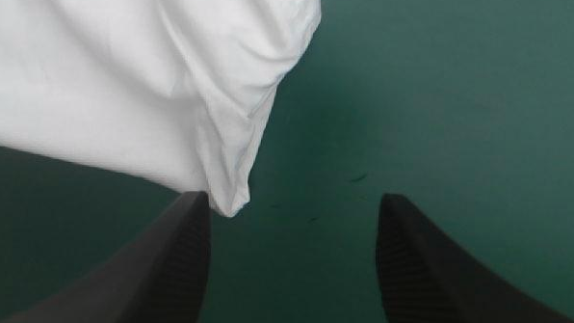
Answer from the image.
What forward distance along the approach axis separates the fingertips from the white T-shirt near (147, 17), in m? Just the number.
0.114
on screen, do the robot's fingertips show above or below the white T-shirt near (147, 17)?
below
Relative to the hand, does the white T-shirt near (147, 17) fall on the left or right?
left
